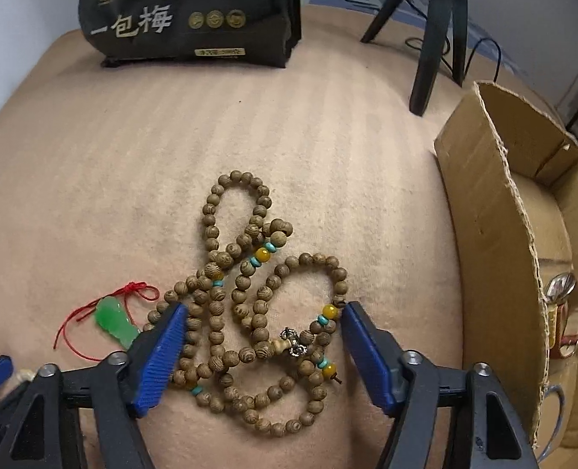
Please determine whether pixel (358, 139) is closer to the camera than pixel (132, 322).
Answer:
No.
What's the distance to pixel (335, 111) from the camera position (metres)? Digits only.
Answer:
0.170
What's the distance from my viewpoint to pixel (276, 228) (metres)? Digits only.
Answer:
0.123
